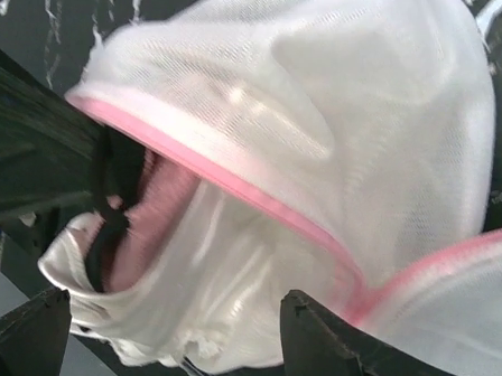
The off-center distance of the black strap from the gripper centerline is 19 millimetres to the left.
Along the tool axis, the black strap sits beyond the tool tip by 50 millimetres.
